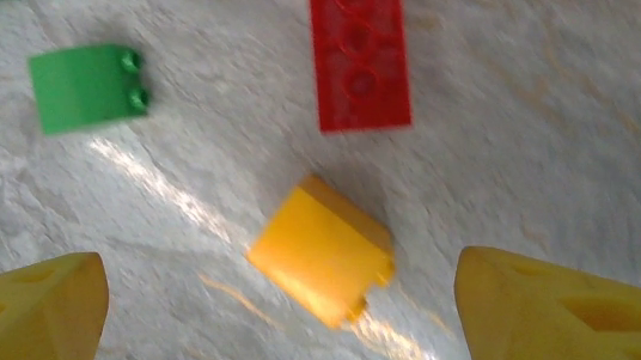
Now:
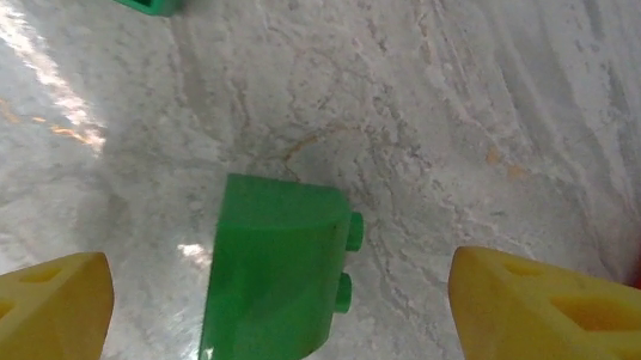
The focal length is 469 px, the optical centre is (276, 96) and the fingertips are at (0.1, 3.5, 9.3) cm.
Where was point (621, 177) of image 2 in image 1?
out of view
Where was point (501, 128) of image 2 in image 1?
out of view
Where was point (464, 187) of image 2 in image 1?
[197, 17]
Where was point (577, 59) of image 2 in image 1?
out of view
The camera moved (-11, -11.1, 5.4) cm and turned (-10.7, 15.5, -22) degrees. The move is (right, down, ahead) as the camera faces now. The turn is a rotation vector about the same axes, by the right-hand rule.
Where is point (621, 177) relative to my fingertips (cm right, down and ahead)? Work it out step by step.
In image 1: out of view, so can't triangulate
Estimated depth ≈ 12.1 cm
Right of the camera = (x - centre x) × depth / focal length = (621 - 276) × 12.1 / 469 = 8.9 cm
Down from the camera = (y - centre y) × depth / focal length = (177 - 96) × 12.1 / 469 = 2.1 cm
From the fingertips = (right, down, depth) - fingertips = (8.9, 2.1, 12.1) - (0.1, 3.5, 9.3) = (8.8, -1.4, 2.8) cm
Is that point where the fingertips would close? no
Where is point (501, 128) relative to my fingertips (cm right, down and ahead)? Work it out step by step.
In image 1: out of view, so can't triangulate
Estimated depth ≈ 11.8 cm
Right of the camera = (x - centre x) × depth / focal length = (501 - 276) × 11.8 / 469 = 5.7 cm
Down from the camera = (y - centre y) × depth / focal length = (128 - 96) × 11.8 / 469 = 0.8 cm
From the fingertips = (right, down, depth) - fingertips = (5.7, 0.8, 11.8) - (0.1, 3.5, 9.3) = (5.6, -2.7, 2.5) cm
Is that point where the fingertips would close? no
